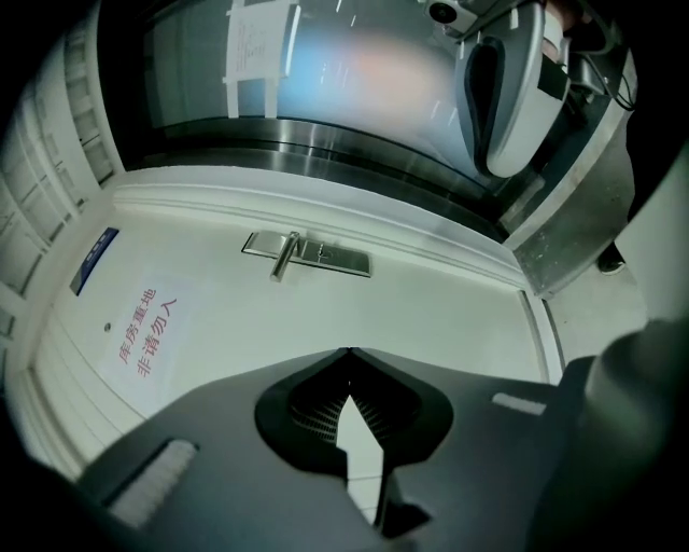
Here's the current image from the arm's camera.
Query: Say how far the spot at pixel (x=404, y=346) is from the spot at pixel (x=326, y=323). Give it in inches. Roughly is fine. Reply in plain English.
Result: approx 7 inches
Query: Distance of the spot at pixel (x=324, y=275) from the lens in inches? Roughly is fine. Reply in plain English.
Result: Its depth is about 15 inches.
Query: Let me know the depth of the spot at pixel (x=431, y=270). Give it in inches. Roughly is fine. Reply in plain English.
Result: The camera is 19 inches from the spot at pixel (x=431, y=270).
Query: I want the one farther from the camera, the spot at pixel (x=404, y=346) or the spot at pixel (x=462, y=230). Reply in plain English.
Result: The spot at pixel (x=462, y=230) sits farther back.
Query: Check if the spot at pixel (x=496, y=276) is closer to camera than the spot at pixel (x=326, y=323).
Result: No
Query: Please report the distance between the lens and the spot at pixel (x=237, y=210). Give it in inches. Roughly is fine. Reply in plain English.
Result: Depth: 16 inches.
